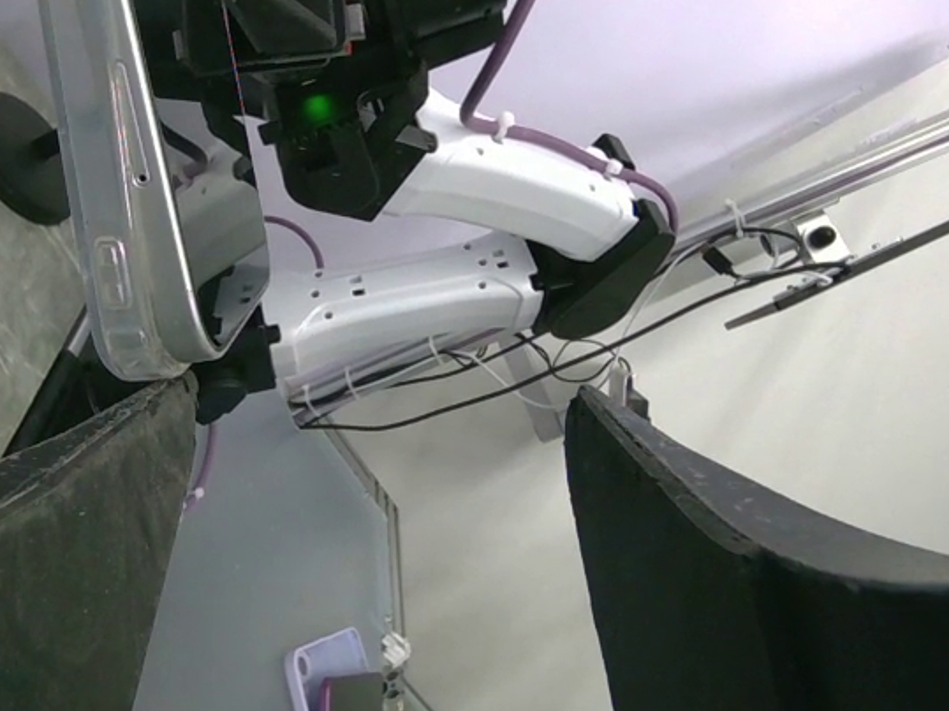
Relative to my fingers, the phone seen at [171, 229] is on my left.
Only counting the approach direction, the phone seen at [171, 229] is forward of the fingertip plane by 0.8 cm.
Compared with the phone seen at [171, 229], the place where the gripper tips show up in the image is lower.
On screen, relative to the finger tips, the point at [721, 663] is lower.
